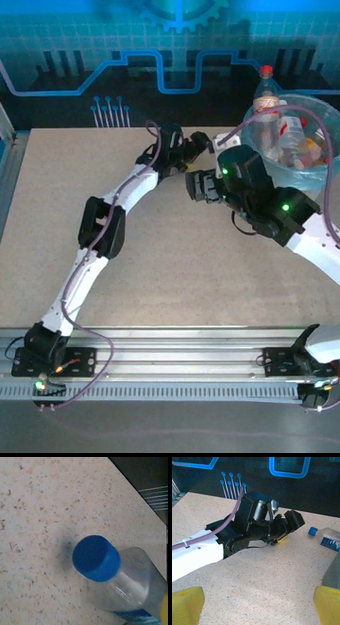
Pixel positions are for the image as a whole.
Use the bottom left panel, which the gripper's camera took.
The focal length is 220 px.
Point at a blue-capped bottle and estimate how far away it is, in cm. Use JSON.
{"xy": [127, 585], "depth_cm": 16.6}
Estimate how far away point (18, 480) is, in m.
0.136
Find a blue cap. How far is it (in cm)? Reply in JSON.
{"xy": [96, 557], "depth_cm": 14.9}
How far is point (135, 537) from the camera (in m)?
0.334
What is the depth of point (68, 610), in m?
0.175
